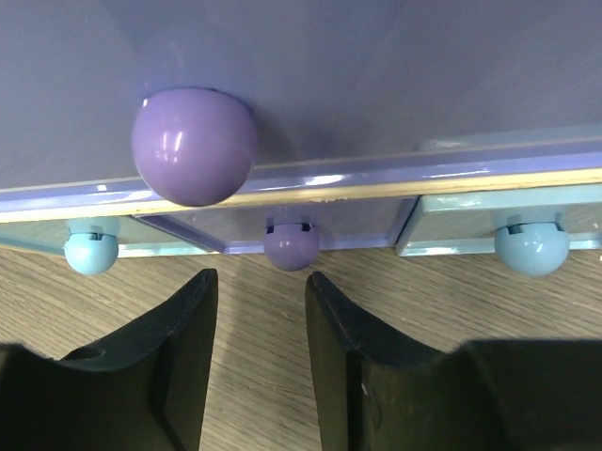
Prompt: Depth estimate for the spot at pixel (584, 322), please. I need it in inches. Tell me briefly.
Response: About 6.2 inches.

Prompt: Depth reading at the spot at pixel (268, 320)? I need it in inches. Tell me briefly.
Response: About 6.8 inches from the camera.

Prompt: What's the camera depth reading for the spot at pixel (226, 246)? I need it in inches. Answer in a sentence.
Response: It's about 6.8 inches away.

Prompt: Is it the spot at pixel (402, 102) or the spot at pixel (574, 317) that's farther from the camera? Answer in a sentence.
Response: It would be the spot at pixel (574, 317).

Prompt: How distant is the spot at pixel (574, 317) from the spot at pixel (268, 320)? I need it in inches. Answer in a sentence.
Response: They're about 4.6 inches apart.

